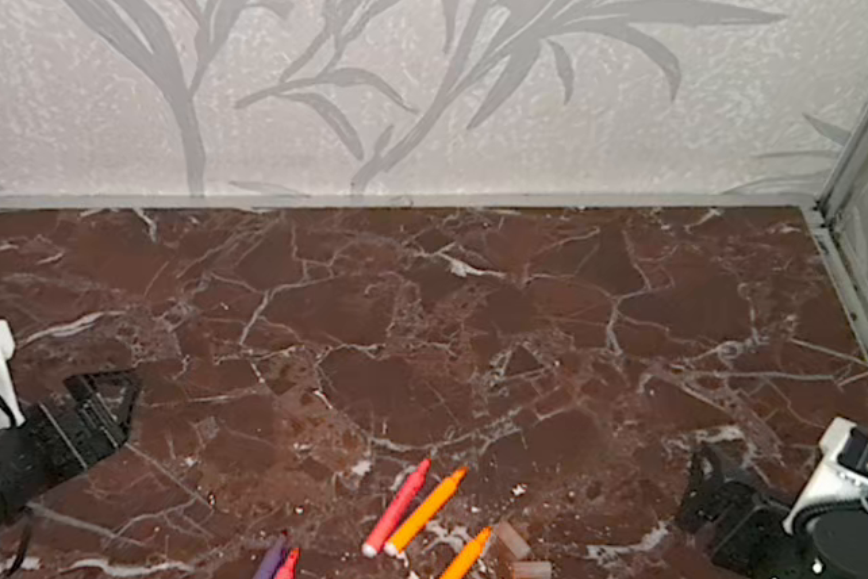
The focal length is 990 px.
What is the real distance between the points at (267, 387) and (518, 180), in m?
0.441
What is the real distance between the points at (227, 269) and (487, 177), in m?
0.354
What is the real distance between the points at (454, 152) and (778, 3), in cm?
38.8
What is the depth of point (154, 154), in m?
1.227
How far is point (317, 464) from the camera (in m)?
1.011
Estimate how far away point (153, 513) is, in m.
0.976
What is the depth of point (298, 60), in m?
1.130
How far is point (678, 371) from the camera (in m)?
1.085
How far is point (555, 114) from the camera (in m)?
1.189
